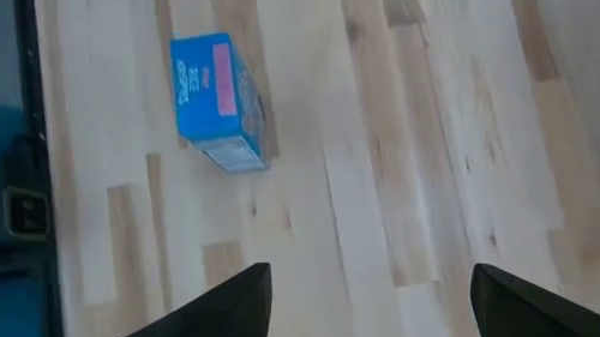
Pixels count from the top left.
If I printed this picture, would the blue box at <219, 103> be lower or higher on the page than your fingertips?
higher

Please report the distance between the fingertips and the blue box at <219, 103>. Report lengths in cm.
20.8 cm

